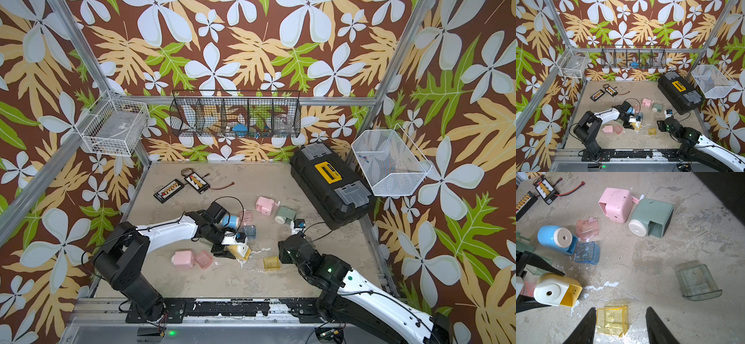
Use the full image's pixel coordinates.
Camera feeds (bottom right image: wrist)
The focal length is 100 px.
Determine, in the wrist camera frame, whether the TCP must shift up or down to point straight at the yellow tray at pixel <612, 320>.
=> Down.
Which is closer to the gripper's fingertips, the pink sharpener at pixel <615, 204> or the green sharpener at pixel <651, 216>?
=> The green sharpener.
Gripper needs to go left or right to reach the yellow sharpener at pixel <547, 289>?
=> Left.
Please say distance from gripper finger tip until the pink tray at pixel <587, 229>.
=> 286 mm.
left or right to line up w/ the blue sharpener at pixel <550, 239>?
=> Left.
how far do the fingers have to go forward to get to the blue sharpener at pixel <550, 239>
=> 168 mm.
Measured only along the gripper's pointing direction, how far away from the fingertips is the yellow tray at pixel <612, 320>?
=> 74 mm.
